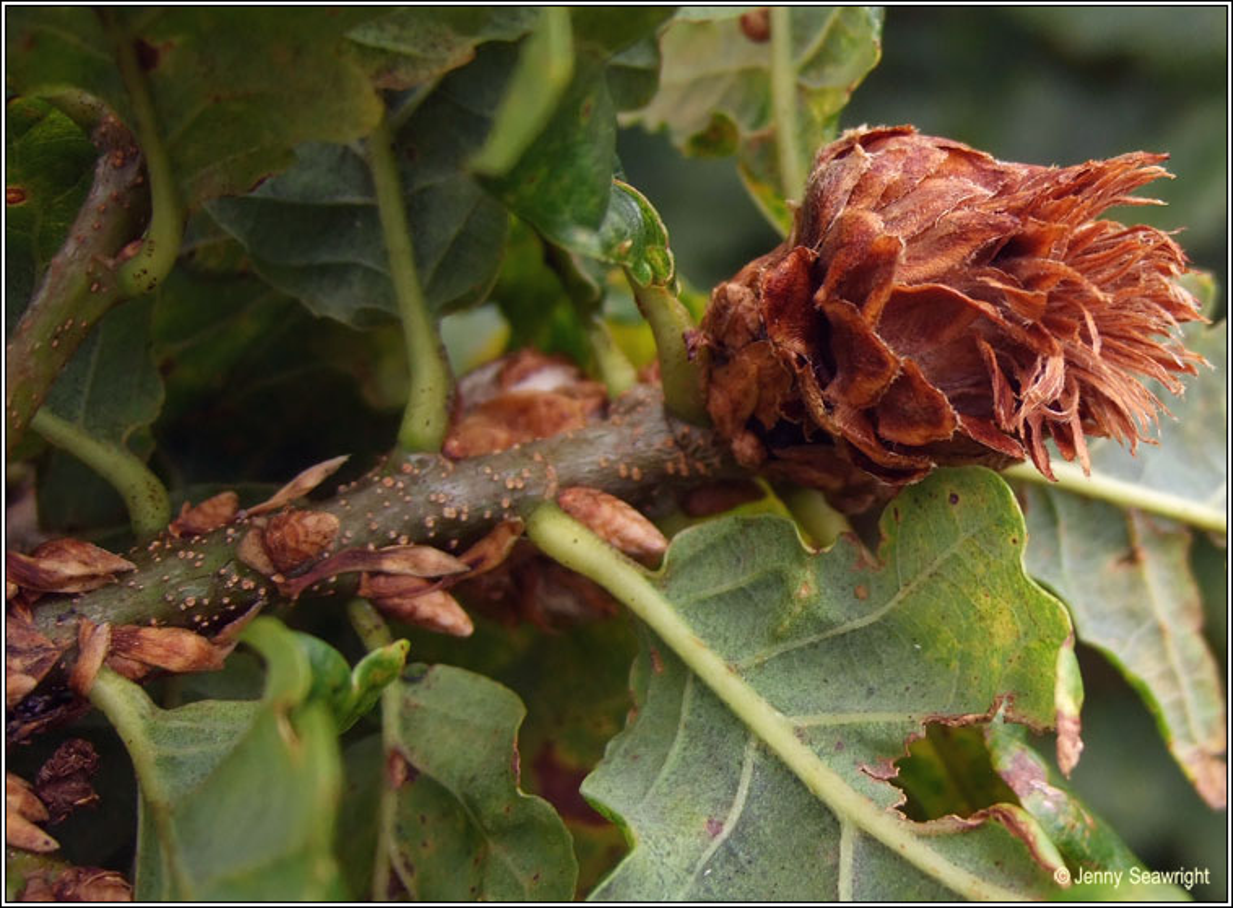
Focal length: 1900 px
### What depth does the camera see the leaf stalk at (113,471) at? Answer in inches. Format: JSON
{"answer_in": 3.4}

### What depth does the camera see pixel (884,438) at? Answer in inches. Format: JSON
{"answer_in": 3.4}

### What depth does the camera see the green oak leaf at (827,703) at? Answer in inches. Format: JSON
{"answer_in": 3.4}

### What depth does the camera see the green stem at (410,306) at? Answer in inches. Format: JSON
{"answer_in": 3.6}

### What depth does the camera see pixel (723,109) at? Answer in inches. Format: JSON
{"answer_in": 4.4}

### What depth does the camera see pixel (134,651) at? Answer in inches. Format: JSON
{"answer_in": 3.2}

